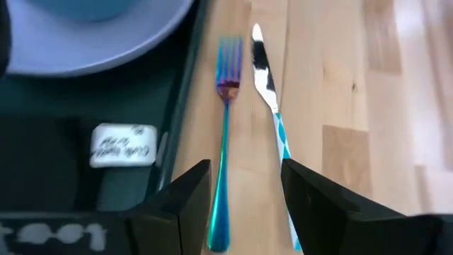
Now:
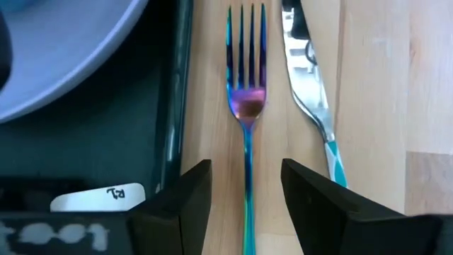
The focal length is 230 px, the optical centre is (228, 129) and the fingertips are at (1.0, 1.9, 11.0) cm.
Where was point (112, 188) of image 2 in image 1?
[135, 128]
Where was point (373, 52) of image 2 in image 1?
[302, 70]
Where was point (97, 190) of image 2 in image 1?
[124, 128]
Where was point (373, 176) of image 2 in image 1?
[302, 138]
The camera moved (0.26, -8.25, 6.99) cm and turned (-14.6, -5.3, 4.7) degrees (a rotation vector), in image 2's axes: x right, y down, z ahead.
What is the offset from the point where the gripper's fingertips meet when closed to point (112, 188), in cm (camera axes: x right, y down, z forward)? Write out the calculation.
In image 1: (135, 128)
Lens distortion: small
Without the rotation = (135, 128) rotated by (14.6, 5.3, -4.7) degrees = (154, 76)
Disparity in y = 76 - 188 = -112 px
Pixels from centre = 76 - 129 = -53 px
Depth = (focal length · move down - pixels from centre · move ahead) / disparity = (230 · (-8.25) - (-53) · 6.99) / (-112) = (-1897.5 - (-370.47)) / (-112) = -1527.03 / (-112) = 13.6 cm
Right of the camera = (x - centre x) · depth / focal length = (112 - 228) · 13.6 / 230 = -6.9 cm
Down from the camera = (y - centre y) · depth / focal length = (188 - 129) · 13.6 / 230 = 3.5 cm
Offset = (right, down, depth) - fingertips = (-6.9, 3.5, 13.6) - (1.0, 1.9, 11.0) = (-7.9, 1.6, 2.6) cm
Is that point where the fingertips would close? no
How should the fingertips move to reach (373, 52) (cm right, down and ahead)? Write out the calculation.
In image 1: (302, 70)
Lens distortion: small
Without the rotation = (302, 70) rotated by (14.6, 5.3, -4.7) degrees = (328, -10)
Disparity in y = -10 - 52 = -62 px
Pixels from centre = -10 - 129 = -139 px
Depth = (focal length · move down - pixels from centre · move ahead) / disparity = (230 · (-8.25) - (-139) · 6.99) / (-62) = (-1897.5 - (-971.61)) / (-62) = -925.89 / (-62) = 14.9 cm
Right of the camera ≈ 9.5 cm
Down from the camera ≈ -5.1 cm
Offset = (right, down, depth) - fingertips = (9.5, -5.1, 14.9) - (1.0, 1.9, 11.0) = (8.5, -7.0, 3.9) cm
Is that point where the fingertips would close? no
